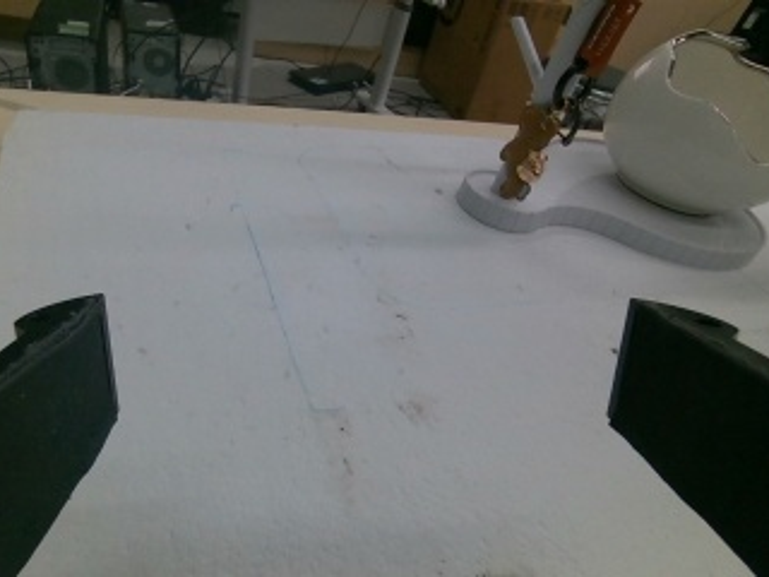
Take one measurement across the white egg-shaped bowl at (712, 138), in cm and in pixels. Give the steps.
Real size ~ 12.5 cm
Edges: (639, 63), (768, 199)
Size in pixels = sqrt((768 - 639)**2 + (199 - 63)**2) = 187 px
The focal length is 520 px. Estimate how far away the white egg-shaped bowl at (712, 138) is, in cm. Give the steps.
Depth = focal length * real size / size in pixels = 520 * 12.5 / 187 = 34.8 cm
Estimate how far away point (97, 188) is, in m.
0.290
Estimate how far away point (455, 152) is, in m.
0.421
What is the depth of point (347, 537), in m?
0.169
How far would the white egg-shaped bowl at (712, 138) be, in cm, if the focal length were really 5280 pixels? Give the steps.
Depth = focal length * real size / size in pixels = 5280 * 12.5 / 187 = 352.9 cm
